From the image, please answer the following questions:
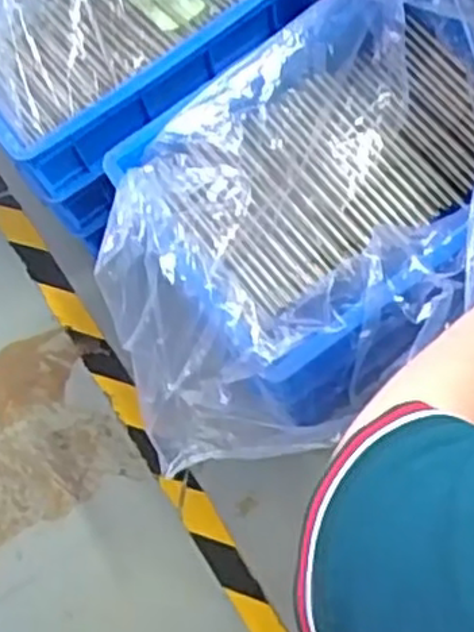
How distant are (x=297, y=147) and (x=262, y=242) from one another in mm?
115

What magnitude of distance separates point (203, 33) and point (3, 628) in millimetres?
751

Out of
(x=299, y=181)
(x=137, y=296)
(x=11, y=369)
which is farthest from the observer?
(x=11, y=369)

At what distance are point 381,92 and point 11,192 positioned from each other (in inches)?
23.08

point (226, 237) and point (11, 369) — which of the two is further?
point (11, 369)

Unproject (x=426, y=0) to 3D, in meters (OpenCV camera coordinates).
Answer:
(0.195, -0.326, 0.846)

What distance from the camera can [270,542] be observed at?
1.022 m

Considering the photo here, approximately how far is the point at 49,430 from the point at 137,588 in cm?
22.9

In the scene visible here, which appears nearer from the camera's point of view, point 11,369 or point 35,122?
point 35,122

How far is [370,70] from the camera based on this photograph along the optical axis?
0.910 metres

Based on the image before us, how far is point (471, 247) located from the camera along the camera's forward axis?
734 mm

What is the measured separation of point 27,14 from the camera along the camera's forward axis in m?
0.952

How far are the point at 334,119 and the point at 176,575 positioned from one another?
1.926 ft

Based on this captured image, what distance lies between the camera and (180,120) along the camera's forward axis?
84.5cm

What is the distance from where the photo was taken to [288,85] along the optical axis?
0.881 m

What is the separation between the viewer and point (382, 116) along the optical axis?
0.901 metres

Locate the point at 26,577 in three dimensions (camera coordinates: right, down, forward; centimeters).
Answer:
(-26.1, 32.2, 105.3)

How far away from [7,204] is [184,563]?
0.569 m

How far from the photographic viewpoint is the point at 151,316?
790 millimetres

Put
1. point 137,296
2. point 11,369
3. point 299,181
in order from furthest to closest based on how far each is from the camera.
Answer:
point 11,369 → point 299,181 → point 137,296

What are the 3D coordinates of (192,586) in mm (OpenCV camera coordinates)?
(-55, 333, 1051)

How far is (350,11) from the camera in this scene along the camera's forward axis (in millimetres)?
871
